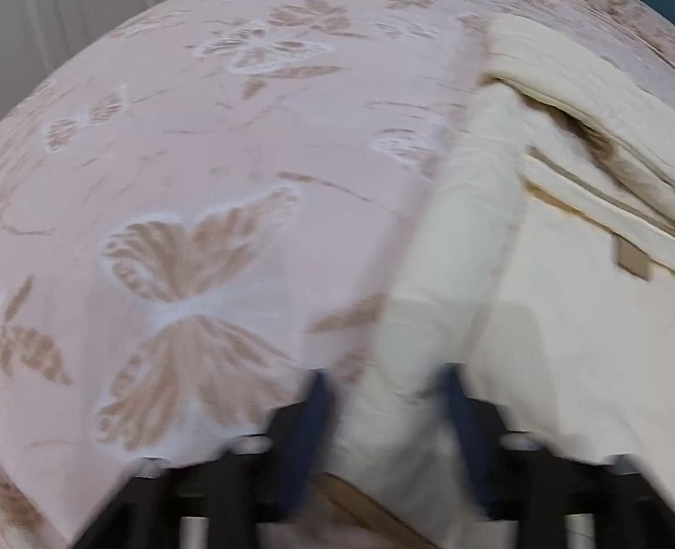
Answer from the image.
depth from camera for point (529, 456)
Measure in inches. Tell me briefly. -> From where the picture was taken, point (529, 456) is about 2.5 in away.
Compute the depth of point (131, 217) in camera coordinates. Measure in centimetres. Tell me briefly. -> Seen from the camera, point (131, 217) lies at a depth of 15.5 cm.
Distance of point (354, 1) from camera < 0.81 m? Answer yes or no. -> yes
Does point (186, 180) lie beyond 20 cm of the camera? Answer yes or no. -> no
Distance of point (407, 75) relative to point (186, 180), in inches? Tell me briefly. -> The Euclidean distance from point (186, 180) to point (407, 75) measures 7.4 in.
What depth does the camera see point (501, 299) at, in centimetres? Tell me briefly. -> Measured from the camera, point (501, 299) is 12.7 cm away.
